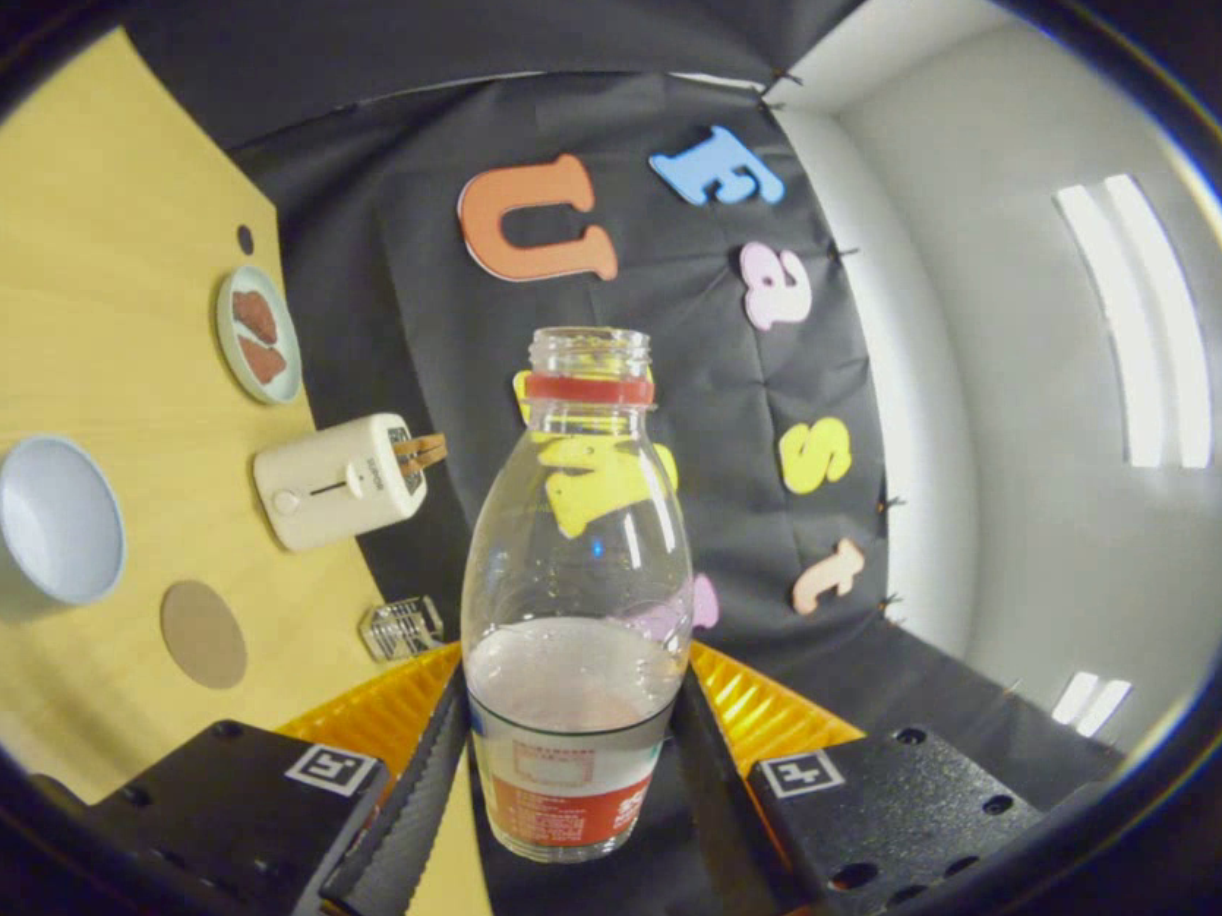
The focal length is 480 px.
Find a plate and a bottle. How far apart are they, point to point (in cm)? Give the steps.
Plate: pixel (243, 283), depth ≈ 49.4 cm
Bottle: pixel (575, 590), depth ≈ 10.0 cm
Offset across the image ≈ 54.1 cm
Depth offset = 49.4 - 10.0 = 39.4 cm
Straight-line distance = √(offset across the image² + depth offset²) = √(54.1² + 39.4²) = 66.9 cm
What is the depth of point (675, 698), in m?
0.11
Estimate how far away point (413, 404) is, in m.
0.81
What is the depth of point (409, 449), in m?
0.55
